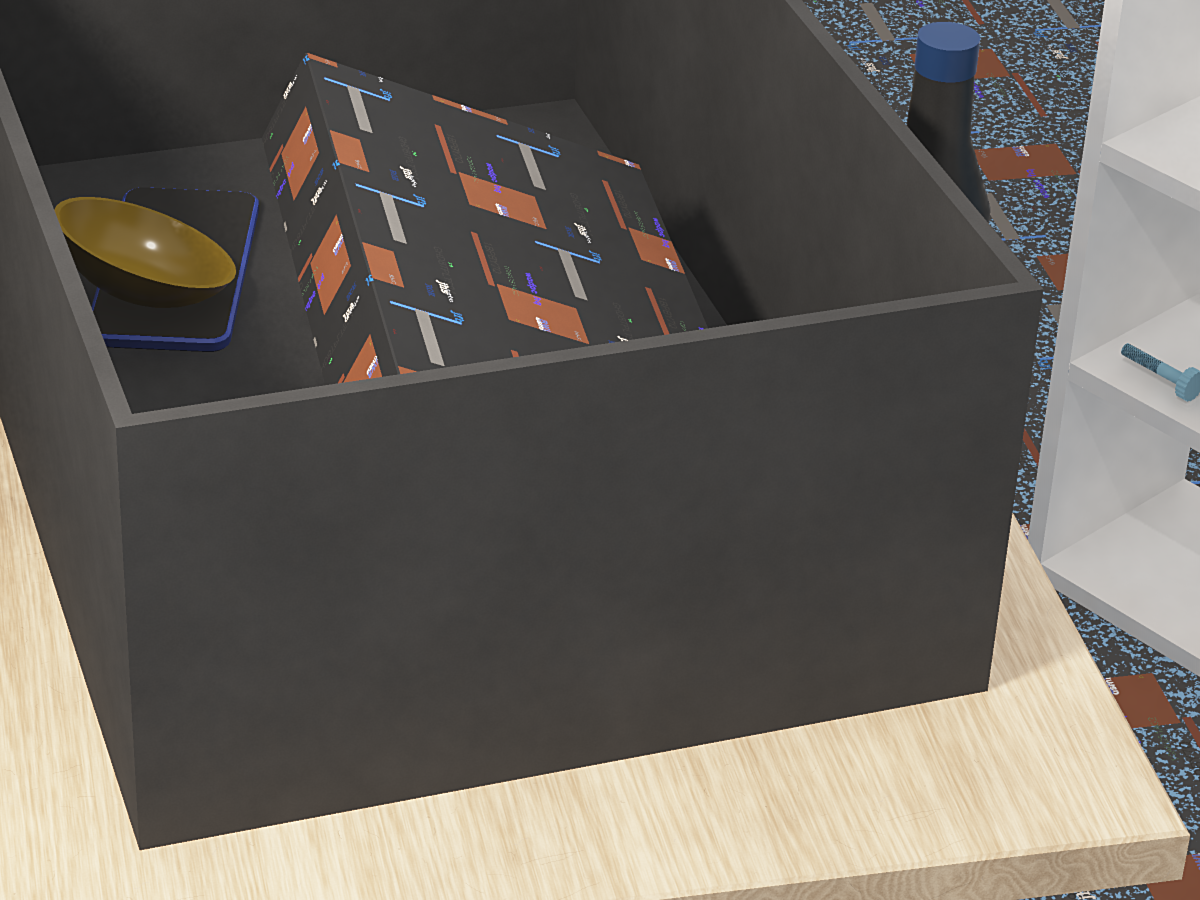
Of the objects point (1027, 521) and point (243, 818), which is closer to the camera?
point (243, 818)

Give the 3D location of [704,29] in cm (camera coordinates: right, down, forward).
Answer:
(5.6, -22.4, 170.1)

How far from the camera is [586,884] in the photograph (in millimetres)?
1370

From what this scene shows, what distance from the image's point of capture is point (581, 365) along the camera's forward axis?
4.291 feet

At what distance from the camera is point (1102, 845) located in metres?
1.406

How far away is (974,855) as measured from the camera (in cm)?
139.5

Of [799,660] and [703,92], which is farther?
[703,92]

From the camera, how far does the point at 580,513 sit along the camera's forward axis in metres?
1.351

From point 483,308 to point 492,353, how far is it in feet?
0.122

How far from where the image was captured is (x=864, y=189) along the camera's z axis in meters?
1.520

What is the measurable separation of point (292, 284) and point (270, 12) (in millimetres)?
186

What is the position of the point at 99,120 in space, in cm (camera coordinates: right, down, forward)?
(-28.9, -19.0, 184.7)

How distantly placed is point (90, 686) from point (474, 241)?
275 mm

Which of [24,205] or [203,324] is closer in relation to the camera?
[24,205]

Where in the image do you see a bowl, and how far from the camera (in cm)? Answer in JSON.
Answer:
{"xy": [142, 253], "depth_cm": 174.3}

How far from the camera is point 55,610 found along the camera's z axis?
1512mm

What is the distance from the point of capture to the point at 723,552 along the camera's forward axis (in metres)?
1.389

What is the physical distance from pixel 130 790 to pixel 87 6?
59.2 centimetres
